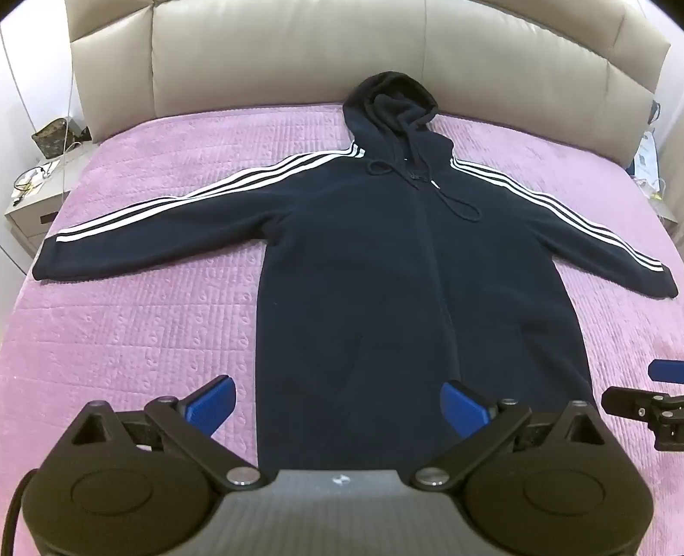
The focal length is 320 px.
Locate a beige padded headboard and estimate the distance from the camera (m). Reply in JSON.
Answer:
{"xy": [324, 53], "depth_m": 0.592}

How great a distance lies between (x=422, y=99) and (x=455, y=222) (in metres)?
0.340

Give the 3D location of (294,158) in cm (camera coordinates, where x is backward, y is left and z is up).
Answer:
(-56.3, 8.6, 22.2)

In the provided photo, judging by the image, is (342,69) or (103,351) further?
(342,69)

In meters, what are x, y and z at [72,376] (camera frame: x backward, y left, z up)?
(-0.315, 0.377, -0.129)

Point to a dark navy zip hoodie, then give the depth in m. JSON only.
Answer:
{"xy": [384, 265], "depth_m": 0.441}

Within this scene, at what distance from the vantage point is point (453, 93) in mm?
671

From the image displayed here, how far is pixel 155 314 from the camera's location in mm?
381

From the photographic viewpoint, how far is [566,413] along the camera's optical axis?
7.3cm

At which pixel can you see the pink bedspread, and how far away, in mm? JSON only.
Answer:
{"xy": [138, 326], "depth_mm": 370}

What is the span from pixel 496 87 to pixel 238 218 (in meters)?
0.704

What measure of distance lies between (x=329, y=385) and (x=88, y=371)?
0.333 metres

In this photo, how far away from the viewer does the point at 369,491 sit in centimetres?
5.3

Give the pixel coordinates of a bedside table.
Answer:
(42,195)

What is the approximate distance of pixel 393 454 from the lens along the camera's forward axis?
0.303 meters

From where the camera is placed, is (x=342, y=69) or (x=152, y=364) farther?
(x=342, y=69)

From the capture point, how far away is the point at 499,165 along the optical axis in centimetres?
61.9

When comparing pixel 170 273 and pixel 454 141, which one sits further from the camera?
pixel 454 141

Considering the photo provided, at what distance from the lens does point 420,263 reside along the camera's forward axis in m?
0.448

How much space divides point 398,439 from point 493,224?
38.6 cm

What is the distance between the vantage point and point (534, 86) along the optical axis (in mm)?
635
